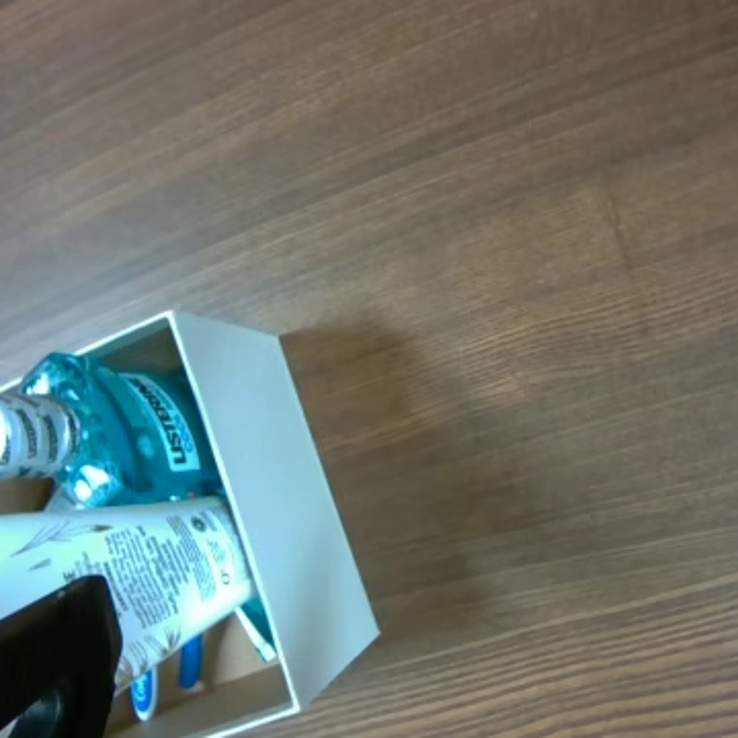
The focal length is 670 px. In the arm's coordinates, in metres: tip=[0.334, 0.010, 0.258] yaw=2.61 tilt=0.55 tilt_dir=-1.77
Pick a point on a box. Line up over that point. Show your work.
Box: pixel (228, 357)
Going straight down, the gripper lands at: (553, 476)
Offset right in the picture: about -0.157 m
Offset up in the picture: about 0.061 m
Picture right, in the arm's axes = (cos(yaw), sin(yaw)) = (cos(2.61), sin(2.61)) = (-0.862, 0.507)
Picture up, in the arm's axes = (-sin(yaw), cos(yaw)) = (-0.507, -0.862)
Move = offset right * picture right + offset up * picture up = -0.157 * (-0.862, 0.507) + 0.061 * (-0.507, -0.862) = (0.104, -0.132) m
New position = tip + move = (0.334, 0.010) + (0.104, -0.132) = (0.438, -0.122) m
Length of the move = sqrt(0.104^2 + (-0.132)^2) = 0.168 m
Lined up before moving (within 0.02 m)? 0.168 >= 0.02, so no
